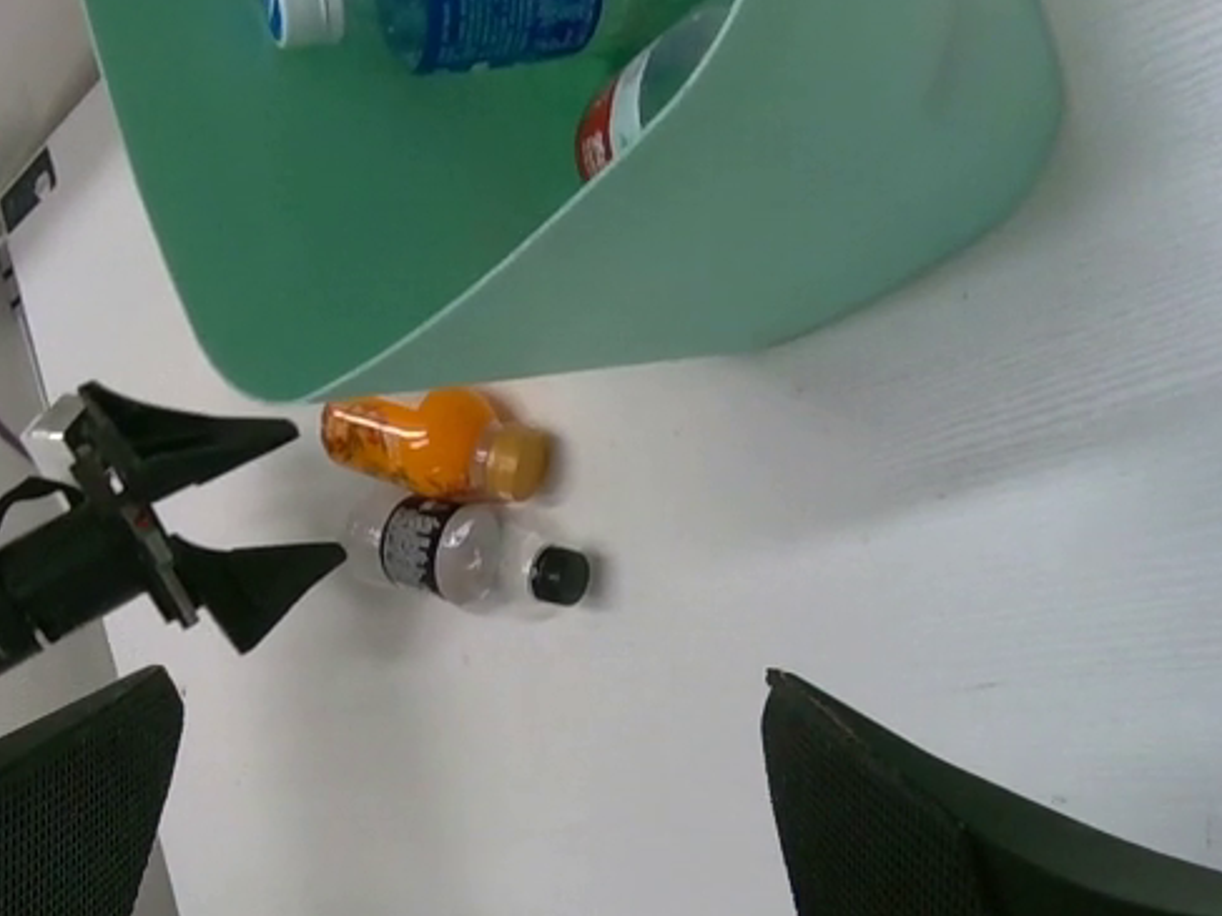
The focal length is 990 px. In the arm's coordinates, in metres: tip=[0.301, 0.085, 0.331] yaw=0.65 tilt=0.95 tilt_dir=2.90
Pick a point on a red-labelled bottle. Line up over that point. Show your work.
Red-labelled bottle: at (616, 116)
Spot straight below the gripper: (1032, 502)
Offset right in the image ≈ -0.120 m
Offset up in the image ≈ 0.138 m
Image right, in the arm's axes = (cos(yaw), sin(yaw)) = (cos(0.65), sin(0.65)) = (0.796, 0.605)
Image up, in the arm's axes = (-sin(yaw), cos(yaw)) = (-0.605, 0.796)
Move = offset right × image right + offset up × image up = -0.120 × (0.796, 0.605) + 0.138 × (-0.605, 0.796) = (-0.179, 0.037) m
Target = tip + move = (0.301, 0.085) + (-0.179, 0.037) = (0.122, 0.122) m
Length of the move = √((-0.179)² + 0.037²) = 0.183 m
Lined up already (within 0.02 m)? 0.183 ≥ 0.02, so no
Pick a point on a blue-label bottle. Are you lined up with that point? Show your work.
Blue-label bottle: at (460, 3)
Spot straight below the gripper: (1032, 502)
Offset right in the image ≈ -0.151 m
Offset up in the image ≈ 0.170 m
Image right, in the arm's axes = (cos(yaw), sin(yaw)) = (cos(0.65), sin(0.65)) = (0.796, 0.605)
Image up, in the arm's axes = (-sin(yaw), cos(yaw)) = (-0.605, 0.796)
Move = offset right × image right + offset up × image up = -0.151 × (0.796, 0.605) + 0.170 × (-0.605, 0.796) = (-0.223, 0.044) m
Target = tip + move = (0.301, 0.085) + (-0.223, 0.044) = (0.078, 0.129) m
Length of the move = √((-0.223)² + 0.044²) = 0.227 m
Lined up (within 0.02 m)? 0.227 ≥ 0.02, so no
